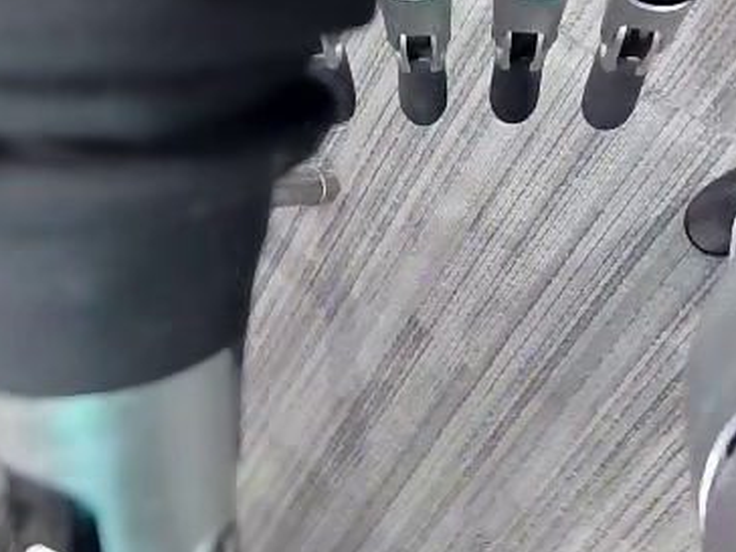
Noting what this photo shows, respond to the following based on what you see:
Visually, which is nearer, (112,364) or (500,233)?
(112,364)

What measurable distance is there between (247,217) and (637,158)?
0.532 meters

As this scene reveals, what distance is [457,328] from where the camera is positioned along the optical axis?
0.631m

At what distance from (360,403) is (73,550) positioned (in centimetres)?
63.1

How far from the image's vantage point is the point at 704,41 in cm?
48.6

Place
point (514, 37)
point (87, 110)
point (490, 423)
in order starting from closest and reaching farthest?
point (87, 110)
point (514, 37)
point (490, 423)

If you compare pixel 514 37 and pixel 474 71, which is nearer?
pixel 514 37

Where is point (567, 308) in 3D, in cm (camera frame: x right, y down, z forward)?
(19.1, 3.1, 57.9)

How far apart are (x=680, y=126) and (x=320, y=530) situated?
1.947 feet

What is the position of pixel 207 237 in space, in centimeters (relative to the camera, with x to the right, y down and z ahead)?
(-1.6, -0.4, 6.3)

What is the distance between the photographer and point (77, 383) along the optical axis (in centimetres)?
6.6

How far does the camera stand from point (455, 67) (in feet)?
1.897

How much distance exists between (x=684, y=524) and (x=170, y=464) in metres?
0.639

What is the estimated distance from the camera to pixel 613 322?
561 mm

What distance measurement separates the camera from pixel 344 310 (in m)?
0.682

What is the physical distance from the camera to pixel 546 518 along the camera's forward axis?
0.634 meters

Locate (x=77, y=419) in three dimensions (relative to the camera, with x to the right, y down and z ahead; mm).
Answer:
(-30, 15, 68)

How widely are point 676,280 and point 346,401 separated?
0.371m

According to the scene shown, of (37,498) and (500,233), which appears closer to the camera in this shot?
(37,498)

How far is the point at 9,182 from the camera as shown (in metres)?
0.054

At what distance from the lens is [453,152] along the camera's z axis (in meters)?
0.598

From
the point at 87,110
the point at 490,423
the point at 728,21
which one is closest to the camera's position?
the point at 87,110
